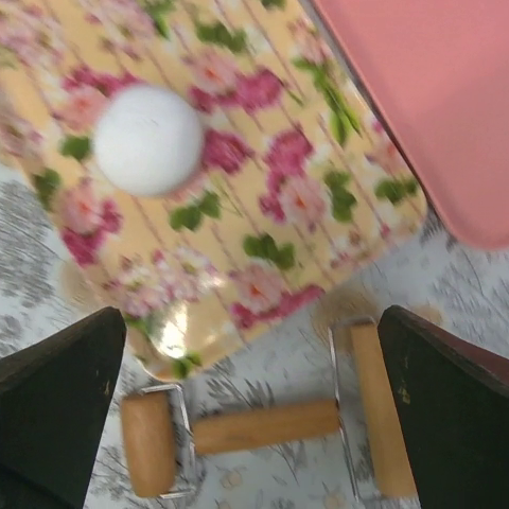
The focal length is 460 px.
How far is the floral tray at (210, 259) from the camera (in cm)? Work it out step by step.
Actual size ≈ 21.6 cm
Edge pixels: (45, 208), (314, 29)
Apparent size = √((314 − 45)² + (208 − 29)²) = 323 px
Depth = focal length × actual size / apparent size = 460 × 21.6 / 323 = 30.8 cm
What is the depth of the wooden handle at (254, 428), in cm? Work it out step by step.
Actual size ≈ 8.9 cm
Edge pixels: (194, 438), (338, 416)
Apparent size = √((338 − 194)² + (438 − 416)²) = 146 px
Depth = focal length × actual size / apparent size = 460 × 8.9 / 146 = 28.0 cm
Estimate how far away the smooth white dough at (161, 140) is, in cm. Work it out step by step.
Actual size ≈ 6.7 cm
Edge pixels: (92, 140), (203, 140)
Apparent size = 203 − 92 = 111 px
Depth = focal length × actual size / apparent size = 460 × 6.7 / 111 = 27.8 cm
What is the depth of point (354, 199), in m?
0.310
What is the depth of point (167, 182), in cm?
28.1
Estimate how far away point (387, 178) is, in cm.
31.1
